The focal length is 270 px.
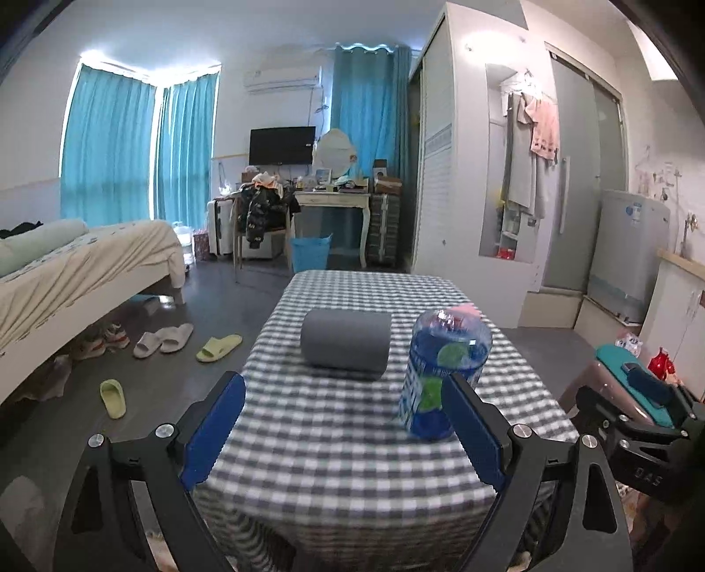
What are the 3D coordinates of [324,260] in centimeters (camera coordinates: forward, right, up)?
(224.5, -15.2, 34.7)

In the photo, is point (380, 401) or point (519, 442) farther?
point (380, 401)

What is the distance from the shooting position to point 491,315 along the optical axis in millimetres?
1500

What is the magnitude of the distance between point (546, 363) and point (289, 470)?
5.063 ft

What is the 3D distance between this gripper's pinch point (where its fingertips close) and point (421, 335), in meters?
0.098

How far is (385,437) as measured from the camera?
229 millimetres

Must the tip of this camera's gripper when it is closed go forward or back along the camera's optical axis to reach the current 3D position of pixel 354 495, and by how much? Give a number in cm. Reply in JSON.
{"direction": "forward", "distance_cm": 4.0}

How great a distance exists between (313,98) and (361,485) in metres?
3.216

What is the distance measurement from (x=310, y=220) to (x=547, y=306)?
93.22 inches

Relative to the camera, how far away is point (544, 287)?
144.0 cm

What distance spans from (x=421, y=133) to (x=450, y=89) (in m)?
0.911

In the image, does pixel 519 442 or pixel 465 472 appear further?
pixel 465 472

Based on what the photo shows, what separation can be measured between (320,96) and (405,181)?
136.3cm

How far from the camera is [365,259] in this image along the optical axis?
8.577 ft

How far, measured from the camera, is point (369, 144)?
2.513m

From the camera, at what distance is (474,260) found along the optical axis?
4.481 ft

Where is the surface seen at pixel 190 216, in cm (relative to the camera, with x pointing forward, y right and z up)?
(301.7, -198.1, 111.1)

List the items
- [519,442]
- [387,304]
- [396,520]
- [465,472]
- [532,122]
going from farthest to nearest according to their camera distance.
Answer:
1. [532,122]
2. [387,304]
3. [465,472]
4. [396,520]
5. [519,442]

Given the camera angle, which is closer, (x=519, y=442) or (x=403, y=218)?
(x=519, y=442)

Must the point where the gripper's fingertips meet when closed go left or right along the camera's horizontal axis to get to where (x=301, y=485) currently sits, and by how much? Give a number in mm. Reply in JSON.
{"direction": "left", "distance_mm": 32}

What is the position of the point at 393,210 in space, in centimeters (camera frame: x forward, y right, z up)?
(237.1, 46.4, 84.5)

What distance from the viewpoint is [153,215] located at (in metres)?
2.920

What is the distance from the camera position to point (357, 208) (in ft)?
8.709

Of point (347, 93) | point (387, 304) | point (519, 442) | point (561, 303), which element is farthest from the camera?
point (347, 93)

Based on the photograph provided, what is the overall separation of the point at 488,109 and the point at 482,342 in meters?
1.501

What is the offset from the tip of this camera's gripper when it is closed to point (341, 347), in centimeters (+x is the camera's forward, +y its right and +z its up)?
(16.8, -0.1, -1.6)

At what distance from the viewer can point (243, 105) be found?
2.387 meters
